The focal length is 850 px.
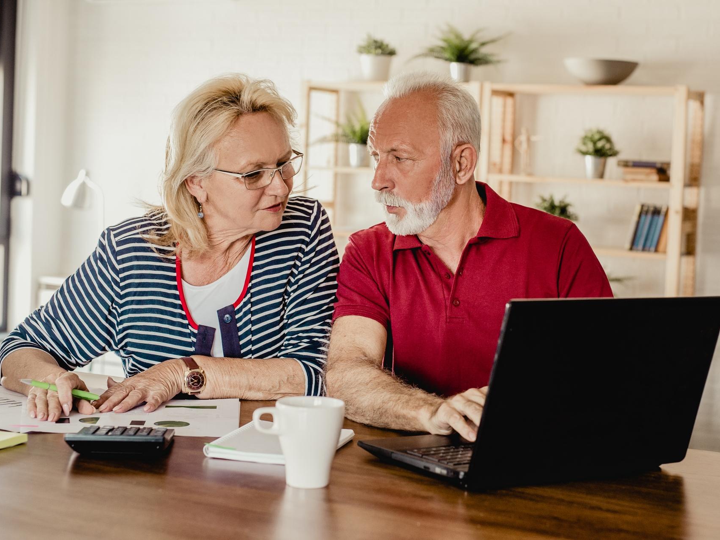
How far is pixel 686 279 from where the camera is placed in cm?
400

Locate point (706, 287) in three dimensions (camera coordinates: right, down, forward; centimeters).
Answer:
(168, 8, 409)

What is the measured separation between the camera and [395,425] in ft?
4.99

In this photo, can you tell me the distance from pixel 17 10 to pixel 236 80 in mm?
3681

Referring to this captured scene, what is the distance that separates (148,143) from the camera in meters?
5.32

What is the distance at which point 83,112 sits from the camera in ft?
17.9

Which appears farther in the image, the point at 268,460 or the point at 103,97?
the point at 103,97

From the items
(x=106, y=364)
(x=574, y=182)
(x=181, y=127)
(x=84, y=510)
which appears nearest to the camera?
(x=84, y=510)

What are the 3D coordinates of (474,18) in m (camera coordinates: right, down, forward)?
(0.60, -1.32, 4.46)

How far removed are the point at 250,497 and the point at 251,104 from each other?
1096 mm

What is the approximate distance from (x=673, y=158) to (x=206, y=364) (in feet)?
9.00

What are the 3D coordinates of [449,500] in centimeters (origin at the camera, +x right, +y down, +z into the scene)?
(12, 31, 115)

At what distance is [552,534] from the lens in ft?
3.43

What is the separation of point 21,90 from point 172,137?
3.53 m

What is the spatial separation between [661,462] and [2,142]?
463 cm

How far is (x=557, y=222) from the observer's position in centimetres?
201

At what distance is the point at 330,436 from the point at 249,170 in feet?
3.13

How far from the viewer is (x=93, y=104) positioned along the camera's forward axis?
5450mm

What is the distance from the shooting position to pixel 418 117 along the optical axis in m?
2.00

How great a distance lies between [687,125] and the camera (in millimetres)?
4027

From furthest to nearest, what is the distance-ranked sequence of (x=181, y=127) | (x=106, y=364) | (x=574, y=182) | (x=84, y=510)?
1. (x=106, y=364)
2. (x=574, y=182)
3. (x=181, y=127)
4. (x=84, y=510)

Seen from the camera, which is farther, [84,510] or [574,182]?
[574,182]

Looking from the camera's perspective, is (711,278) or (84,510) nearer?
(84,510)
